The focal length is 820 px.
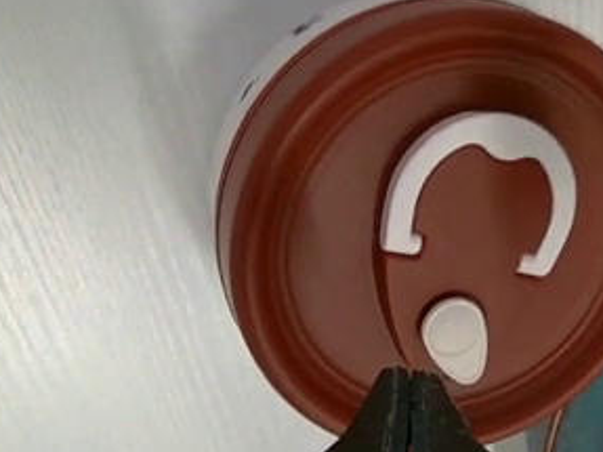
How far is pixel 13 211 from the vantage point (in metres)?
0.24

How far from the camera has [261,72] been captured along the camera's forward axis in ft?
0.70

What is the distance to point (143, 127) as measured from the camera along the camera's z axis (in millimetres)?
235

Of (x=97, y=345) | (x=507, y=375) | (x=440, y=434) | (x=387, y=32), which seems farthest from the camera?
(x=97, y=345)

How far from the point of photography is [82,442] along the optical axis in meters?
0.26

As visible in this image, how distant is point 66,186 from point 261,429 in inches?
3.89

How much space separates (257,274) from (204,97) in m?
0.07

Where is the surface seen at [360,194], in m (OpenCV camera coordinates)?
(0.013, -0.007, 0.183)

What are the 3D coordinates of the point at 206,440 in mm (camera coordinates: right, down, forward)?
(-30, 70, 269)

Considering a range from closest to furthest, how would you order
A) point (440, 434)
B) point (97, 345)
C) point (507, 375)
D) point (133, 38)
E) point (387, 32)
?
point (440, 434)
point (387, 32)
point (507, 375)
point (133, 38)
point (97, 345)

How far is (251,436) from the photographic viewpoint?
10.67 inches

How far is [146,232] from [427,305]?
91 millimetres

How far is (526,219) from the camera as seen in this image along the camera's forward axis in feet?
0.63

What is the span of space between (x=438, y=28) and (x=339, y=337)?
7.4 centimetres

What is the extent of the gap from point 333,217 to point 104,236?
0.282ft

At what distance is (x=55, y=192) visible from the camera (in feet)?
0.78

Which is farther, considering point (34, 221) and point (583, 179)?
point (34, 221)

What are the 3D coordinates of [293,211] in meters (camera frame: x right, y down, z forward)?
(-0.001, -0.003, 0.181)

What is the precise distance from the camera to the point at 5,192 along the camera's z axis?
0.769ft

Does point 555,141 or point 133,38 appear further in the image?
point 133,38

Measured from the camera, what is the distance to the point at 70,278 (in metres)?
0.24

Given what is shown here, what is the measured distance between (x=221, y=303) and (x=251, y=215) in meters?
0.08

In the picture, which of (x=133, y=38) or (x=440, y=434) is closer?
(x=440, y=434)
